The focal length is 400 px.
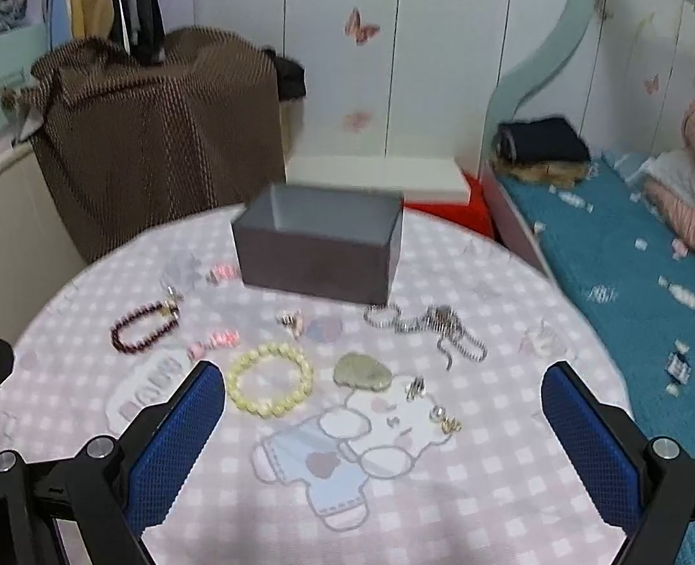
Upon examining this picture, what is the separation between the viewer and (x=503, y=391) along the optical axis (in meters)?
0.276

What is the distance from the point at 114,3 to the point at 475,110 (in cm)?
132.6

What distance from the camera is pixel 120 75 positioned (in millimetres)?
697

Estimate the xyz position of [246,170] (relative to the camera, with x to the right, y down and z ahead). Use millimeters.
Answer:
(-255, -275, 941)

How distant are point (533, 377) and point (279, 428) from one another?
19.7 centimetres

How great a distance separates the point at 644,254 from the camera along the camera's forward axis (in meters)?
0.880

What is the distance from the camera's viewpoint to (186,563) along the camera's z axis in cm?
17.9

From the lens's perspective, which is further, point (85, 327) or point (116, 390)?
point (85, 327)

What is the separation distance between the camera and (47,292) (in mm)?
796

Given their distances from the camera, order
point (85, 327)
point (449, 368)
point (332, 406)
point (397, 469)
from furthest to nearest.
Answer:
point (85, 327), point (449, 368), point (332, 406), point (397, 469)

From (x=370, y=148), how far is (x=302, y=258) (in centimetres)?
123.5

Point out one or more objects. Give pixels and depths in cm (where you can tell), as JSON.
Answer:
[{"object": "silver chain", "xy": [434, 328]}, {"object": "open grey box", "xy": [322, 243], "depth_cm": 32.5}, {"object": "dark red bead bracelet", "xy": [145, 328]}, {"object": "greenish pendant", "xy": [362, 371], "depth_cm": 29.2}, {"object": "round table", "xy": [383, 537], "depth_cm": 19.8}, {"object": "pale yellow bead bracelet", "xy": [271, 379]}]

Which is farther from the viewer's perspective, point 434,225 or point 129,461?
point 434,225

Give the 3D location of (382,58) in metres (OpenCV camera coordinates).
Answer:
(0.111, -0.792, 1.244)

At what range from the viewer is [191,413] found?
3.70 inches

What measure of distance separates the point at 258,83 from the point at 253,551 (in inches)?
39.27

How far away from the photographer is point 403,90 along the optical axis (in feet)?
4.312

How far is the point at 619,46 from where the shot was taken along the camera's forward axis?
3.500 ft
